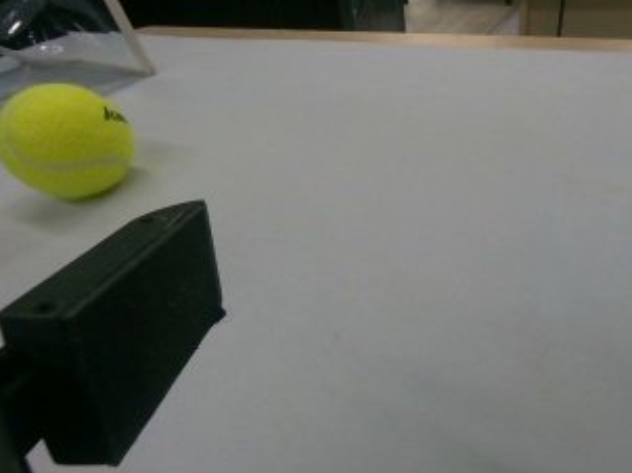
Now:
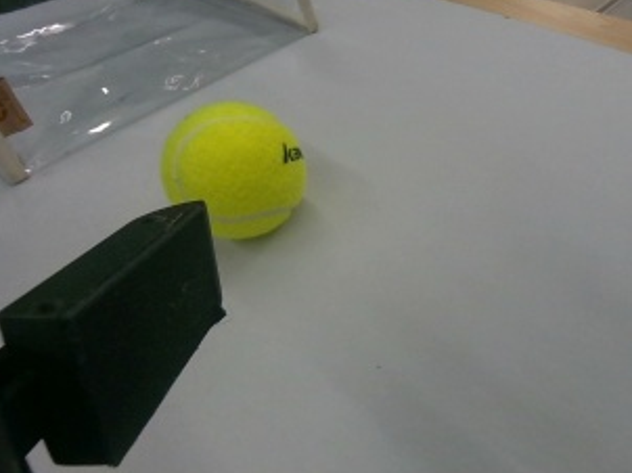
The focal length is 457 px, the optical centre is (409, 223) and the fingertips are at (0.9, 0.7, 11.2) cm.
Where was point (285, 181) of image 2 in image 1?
[109, 133]
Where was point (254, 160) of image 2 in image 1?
[76, 114]
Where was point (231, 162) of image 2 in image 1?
[54, 116]
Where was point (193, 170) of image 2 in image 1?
[21, 126]
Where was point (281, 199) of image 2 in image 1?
[108, 148]
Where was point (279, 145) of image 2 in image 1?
[100, 107]
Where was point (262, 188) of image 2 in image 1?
[87, 136]
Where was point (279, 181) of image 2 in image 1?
[102, 132]
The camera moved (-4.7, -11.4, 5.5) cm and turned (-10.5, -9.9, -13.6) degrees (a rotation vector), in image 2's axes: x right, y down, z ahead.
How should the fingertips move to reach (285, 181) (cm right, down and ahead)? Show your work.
Match in image 1: (109, 133)
Lens distortion: small
Without the rotation = (109, 133) rotated by (10.5, 9.9, 13.6) degrees = (233, -4)
Parallax in y = -4 - 181 = -185 px
Pixels from centre = -4 - 223 = -227 px
Depth = (focal length * move down - pixels from centre * move ahead) / parallax = (457 * (-11.4) - (-227) * 5.5) / (-185) = (-5209.8 - (-1248.5)) / (-185) = -3961.3 / (-185) = 21.4 cm
Right of the camera = (x - centre x) * depth / focal length = (285 - 409) * 21.4 / 457 = -5.8 cm
Down from the camera = (y - centre y) * depth / focal length = (181 - 223) * 21.4 / 457 = -2.0 cm
Offset = (right, down, depth) - fingertips = (-5.8, -2.0, 21.4) - (0.9, 0.7, 11.2) = (-6.7, -2.7, 10.2) cm
If I closed now, would that point be between the fingertips? no
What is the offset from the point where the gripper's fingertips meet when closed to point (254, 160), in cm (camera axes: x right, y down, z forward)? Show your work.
Match in image 1: (76, 114)
Lens distortion: small
Without the rotation = (76, 114) rotated by (10.5, 9.9, 13.6) degrees = (207, -29)
Parallax in y = -29 - 160 = -189 px
Pixels from centre = -29 - 223 = -252 px
Depth = (focal length * move down - pixels from centre * move ahead) / parallax = (457 * (-11.4) - (-252) * 5.5) / (-189) = (-5209.8 - (-1386)) / (-189) = -3823.8 / (-189) = 20.2 cm
Right of the camera = (x - centre x) * depth / focal length = (254 - 409) * 20.2 / 457 = -6.9 cm
Down from the camera = (y - centre y) * depth / focal length = (160 - 223) * 20.2 / 457 = -2.8 cm
Offset = (right, down, depth) - fingertips = (-6.9, -2.8, 20.2) - (0.9, 0.7, 11.2) = (-7.8, -3.5, 9.0) cm
If I closed now, would that point be between the fingertips? no
